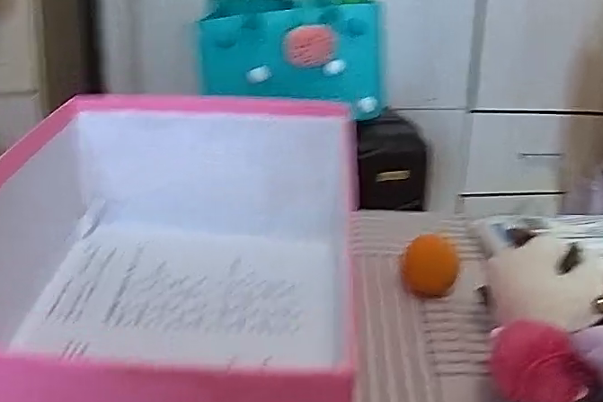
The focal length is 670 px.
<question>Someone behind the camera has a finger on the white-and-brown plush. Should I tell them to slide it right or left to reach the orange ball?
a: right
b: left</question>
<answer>b: left</answer>
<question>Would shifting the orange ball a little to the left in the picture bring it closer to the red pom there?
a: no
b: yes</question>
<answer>a: no</answer>
